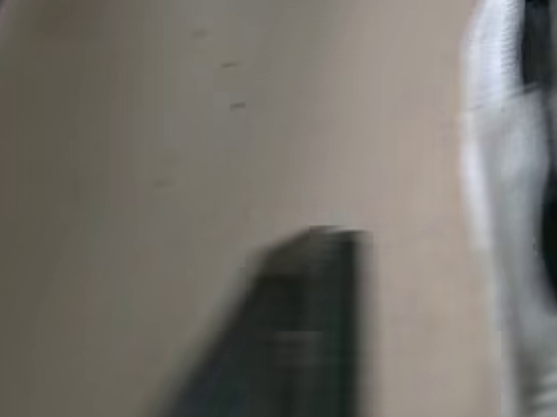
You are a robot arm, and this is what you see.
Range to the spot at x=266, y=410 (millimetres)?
64

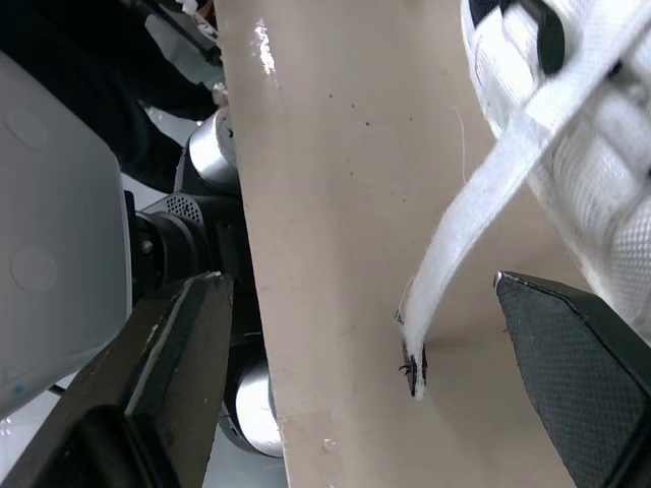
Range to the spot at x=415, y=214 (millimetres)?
136

